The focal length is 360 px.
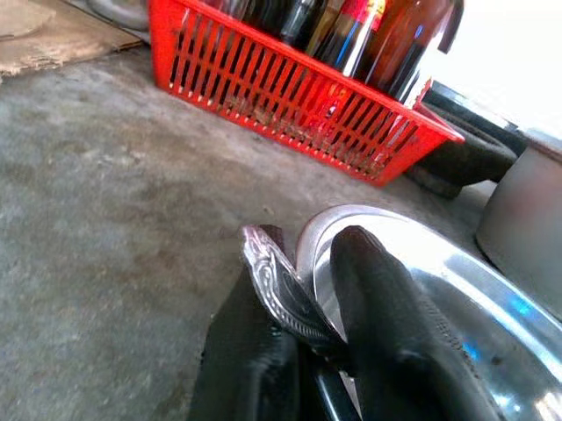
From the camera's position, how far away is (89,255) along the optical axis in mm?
141

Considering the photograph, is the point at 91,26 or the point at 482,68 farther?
the point at 482,68

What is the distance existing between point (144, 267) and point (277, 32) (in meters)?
0.26

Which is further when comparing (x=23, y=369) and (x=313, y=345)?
(x=23, y=369)

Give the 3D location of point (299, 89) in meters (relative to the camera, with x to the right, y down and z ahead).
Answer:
(0.016, -0.100, 0.303)

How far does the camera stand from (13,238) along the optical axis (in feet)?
0.43

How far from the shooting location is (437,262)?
0.599ft

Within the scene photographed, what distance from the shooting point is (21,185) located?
15.5cm

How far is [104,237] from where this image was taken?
0.501ft

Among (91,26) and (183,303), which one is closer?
(183,303)

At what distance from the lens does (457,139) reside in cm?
31.1

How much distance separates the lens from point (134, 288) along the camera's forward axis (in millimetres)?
138

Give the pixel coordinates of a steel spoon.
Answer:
(277, 276)

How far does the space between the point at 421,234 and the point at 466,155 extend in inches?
11.13

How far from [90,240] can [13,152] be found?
2.66 inches

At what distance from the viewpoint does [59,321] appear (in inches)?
4.53

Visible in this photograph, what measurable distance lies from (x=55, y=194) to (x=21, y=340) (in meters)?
0.07

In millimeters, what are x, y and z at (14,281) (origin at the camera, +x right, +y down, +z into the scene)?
(-90, 25, 119)
